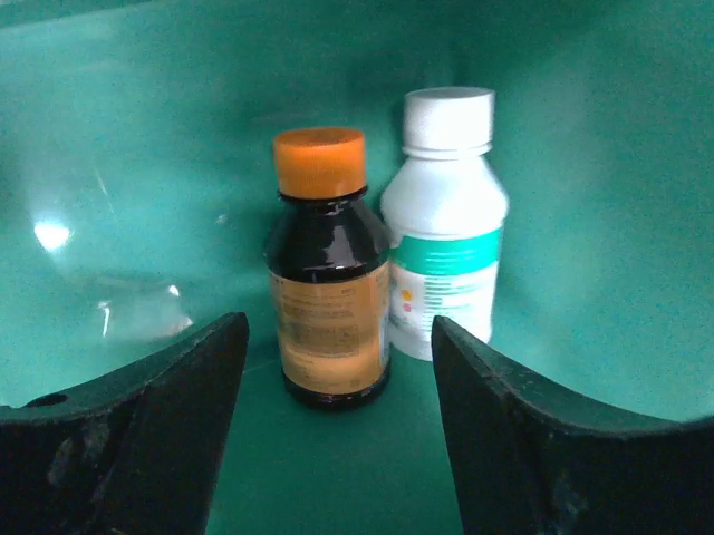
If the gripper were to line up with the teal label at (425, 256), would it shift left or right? right
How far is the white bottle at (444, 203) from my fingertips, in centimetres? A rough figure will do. 5
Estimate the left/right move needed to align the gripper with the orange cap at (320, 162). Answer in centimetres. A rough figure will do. left 1
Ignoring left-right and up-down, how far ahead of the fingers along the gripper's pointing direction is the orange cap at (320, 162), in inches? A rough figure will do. 1
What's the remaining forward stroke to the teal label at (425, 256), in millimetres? 20
